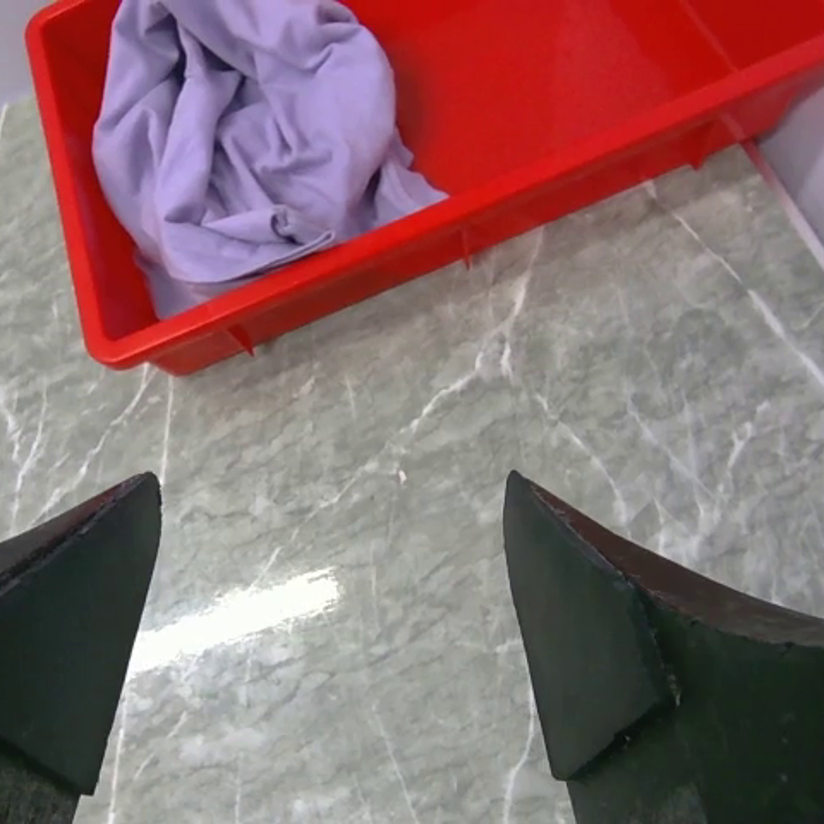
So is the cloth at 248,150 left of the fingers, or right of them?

Left

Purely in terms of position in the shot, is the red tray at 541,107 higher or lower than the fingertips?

Higher

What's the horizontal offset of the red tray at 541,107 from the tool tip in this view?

Right by 12.7 centimetres

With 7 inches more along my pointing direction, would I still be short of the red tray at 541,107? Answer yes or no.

Yes

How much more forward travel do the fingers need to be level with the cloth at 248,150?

31.9 centimetres

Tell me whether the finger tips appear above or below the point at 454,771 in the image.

Above

